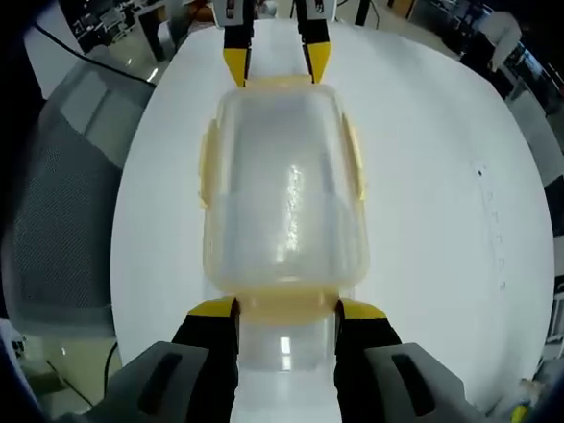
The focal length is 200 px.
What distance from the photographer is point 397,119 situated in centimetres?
25.2

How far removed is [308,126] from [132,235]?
0.248 metres

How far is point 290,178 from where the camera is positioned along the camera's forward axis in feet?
0.623

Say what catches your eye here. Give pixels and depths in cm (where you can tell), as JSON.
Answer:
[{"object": "clear plastic food container", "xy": [284, 188]}, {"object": "grey mesh chair", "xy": [63, 198]}, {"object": "round white table", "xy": [448, 217], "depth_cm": 20.7}]

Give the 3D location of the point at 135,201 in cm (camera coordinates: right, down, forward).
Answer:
(-19.0, -1.3, 21.6)

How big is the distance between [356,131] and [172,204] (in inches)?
9.65

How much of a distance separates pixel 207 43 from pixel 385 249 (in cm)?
53.4

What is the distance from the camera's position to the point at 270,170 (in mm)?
193

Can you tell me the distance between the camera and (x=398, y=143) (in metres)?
0.238

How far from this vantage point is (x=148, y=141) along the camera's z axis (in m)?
0.243

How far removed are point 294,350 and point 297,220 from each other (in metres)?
0.131

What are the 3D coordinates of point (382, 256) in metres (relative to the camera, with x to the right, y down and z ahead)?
(0.108, 0.048, 0.196)

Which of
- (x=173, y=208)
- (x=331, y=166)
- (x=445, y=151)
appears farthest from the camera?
(x=445, y=151)

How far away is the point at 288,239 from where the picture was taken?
0.571ft

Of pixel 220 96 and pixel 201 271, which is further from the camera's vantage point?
pixel 220 96

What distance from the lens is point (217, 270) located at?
173 mm

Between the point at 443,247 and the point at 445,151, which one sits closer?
the point at 443,247

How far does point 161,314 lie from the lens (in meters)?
0.177
